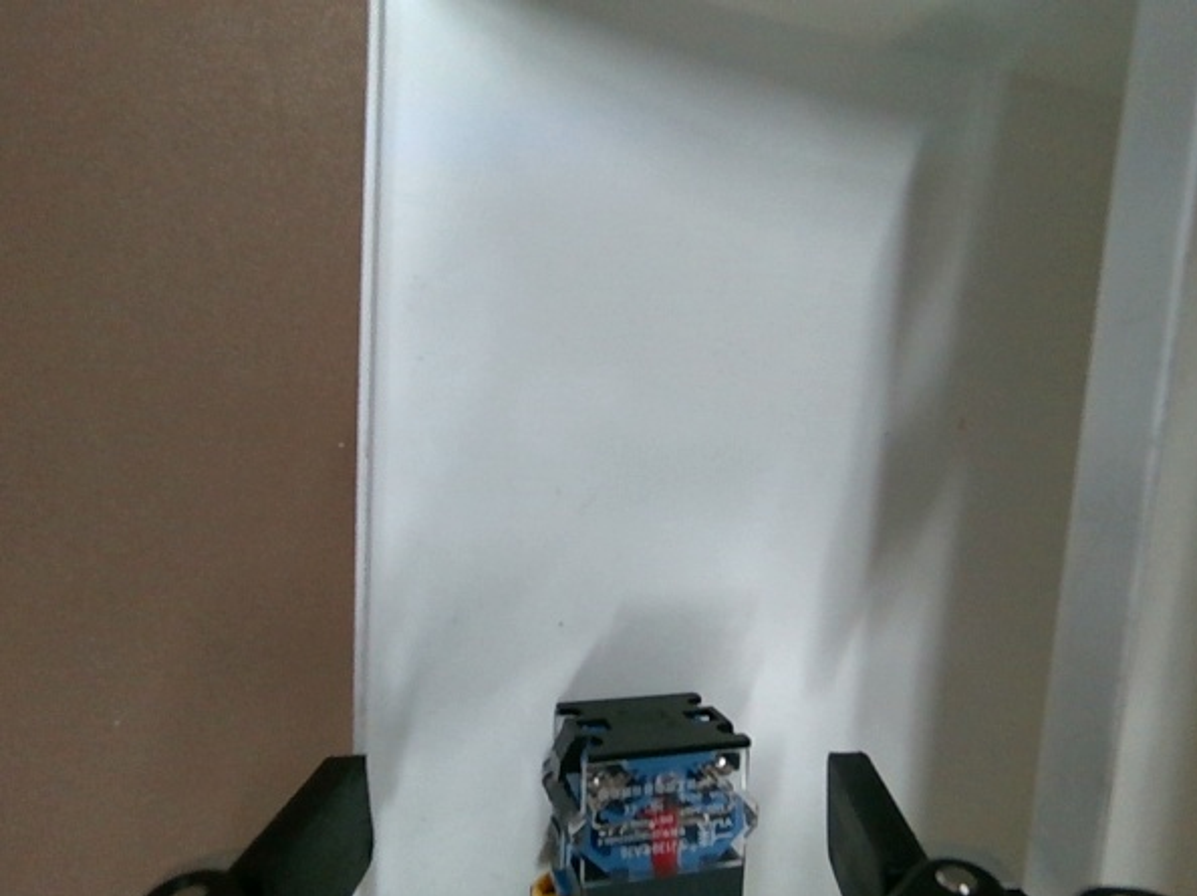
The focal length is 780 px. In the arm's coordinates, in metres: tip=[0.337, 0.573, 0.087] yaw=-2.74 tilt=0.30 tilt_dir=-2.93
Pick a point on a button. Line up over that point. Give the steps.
Button: pixel (645, 830)
Spot straight below the gripper: (598, 770)
Offset right in the image ≈ 0.004 m
Offset up in the image ≈ -0.001 m
Image right, in the arm's axes = (cos(yaw), sin(yaw)) = (cos(-2.74), sin(-2.74)) = (-0.920, -0.391)
Image up, in the arm's axes = (-sin(yaw), cos(yaw)) = (0.391, -0.920)
Move = offset right × image right + offset up × image up = 0.004 × (-0.920, -0.391) + (-0.001) × (0.391, -0.920) = (-0.004, -0.001) m
New position = tip + move = (0.337, 0.573) + (-0.004, -0.001) = (0.333, 0.572) m
Length of the move = √((-0.004)² + (-0.001)²) = 0.004 m
Lined up to begin with (within 0.02 m)? 0.004 < 0.02, so yes
